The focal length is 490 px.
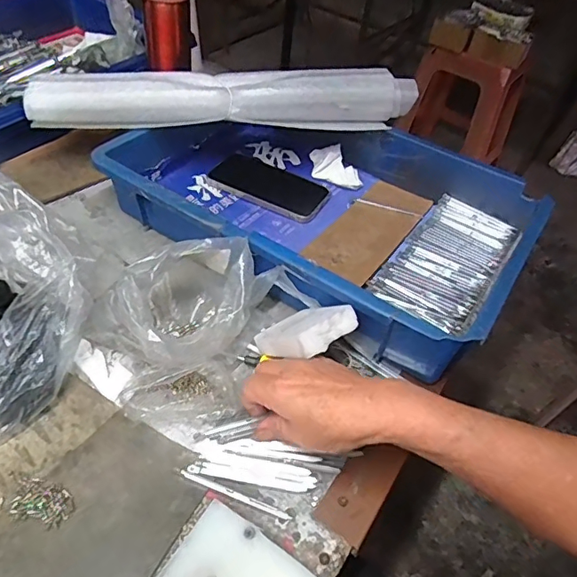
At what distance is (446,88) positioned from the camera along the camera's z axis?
158.1cm

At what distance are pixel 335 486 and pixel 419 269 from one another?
25.6 centimetres

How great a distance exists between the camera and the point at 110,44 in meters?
0.67

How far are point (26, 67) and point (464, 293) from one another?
1.919 ft

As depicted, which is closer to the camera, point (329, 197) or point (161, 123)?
point (161, 123)

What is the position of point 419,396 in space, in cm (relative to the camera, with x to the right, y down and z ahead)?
(9.0, 7.4, 33.8)

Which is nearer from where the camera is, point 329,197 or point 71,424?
point 71,424

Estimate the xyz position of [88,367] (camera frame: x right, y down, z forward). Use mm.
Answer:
(-174, 68, 429)

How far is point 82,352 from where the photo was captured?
0.44m

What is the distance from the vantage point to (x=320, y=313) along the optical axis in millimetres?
421

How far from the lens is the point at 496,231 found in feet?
1.90

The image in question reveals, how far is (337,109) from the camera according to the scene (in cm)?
57.9

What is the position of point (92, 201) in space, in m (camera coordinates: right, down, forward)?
(-0.229, -0.102, 0.577)

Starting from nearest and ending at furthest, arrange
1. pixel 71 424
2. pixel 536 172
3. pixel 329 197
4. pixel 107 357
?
pixel 71 424, pixel 107 357, pixel 329 197, pixel 536 172

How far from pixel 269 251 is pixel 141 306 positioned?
0.12 metres

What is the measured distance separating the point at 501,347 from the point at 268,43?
4.308 feet

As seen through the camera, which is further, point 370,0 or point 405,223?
point 370,0

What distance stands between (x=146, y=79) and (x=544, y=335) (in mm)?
1224

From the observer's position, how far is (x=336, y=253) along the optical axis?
1.762 ft

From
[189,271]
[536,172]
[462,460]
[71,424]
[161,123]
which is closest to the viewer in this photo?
[462,460]

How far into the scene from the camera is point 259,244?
44.1 cm

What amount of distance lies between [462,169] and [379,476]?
372 mm

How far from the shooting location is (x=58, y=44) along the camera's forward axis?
79.2 centimetres
